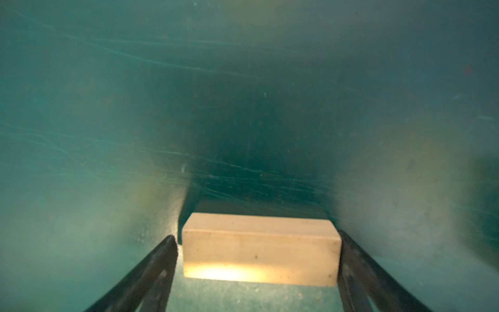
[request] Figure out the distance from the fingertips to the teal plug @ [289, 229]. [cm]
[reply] can't see any teal plug
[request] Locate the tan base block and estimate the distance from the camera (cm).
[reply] [260, 248], 8.2 cm
